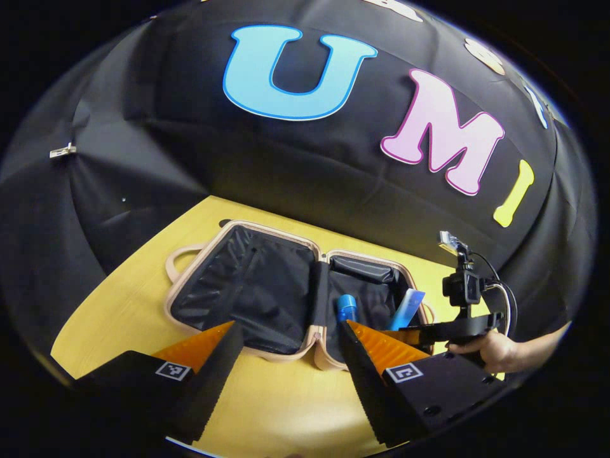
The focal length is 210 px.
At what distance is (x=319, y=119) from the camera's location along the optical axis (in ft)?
1.209

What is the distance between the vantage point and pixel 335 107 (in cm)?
34.3

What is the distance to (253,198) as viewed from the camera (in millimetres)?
575

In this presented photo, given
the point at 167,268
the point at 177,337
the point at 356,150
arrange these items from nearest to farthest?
the point at 177,337
the point at 167,268
the point at 356,150

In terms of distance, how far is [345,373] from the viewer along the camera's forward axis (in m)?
0.250

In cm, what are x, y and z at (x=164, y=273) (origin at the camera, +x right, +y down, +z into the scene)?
(-28.2, 10.0, 33.4)

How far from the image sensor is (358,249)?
60.5 cm

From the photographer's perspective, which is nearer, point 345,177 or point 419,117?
point 419,117

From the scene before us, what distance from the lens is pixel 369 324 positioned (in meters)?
0.344

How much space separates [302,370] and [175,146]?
64.3 cm

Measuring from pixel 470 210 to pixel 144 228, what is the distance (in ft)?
3.303

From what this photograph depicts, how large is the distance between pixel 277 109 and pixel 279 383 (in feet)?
1.819

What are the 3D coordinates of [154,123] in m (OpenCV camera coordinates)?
(-0.400, -0.327, 0.368)

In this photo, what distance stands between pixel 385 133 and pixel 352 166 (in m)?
0.117

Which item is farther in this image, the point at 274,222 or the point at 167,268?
the point at 274,222

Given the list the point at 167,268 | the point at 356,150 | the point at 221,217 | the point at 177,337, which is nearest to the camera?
the point at 177,337

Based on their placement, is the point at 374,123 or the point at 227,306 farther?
the point at 374,123

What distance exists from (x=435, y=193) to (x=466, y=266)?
0.310m

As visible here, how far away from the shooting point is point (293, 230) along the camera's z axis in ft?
1.933

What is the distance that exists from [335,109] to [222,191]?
0.406 m

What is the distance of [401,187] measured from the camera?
1.515 feet

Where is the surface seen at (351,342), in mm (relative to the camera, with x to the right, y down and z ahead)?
(31, 84, 114)

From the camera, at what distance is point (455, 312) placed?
1.470ft
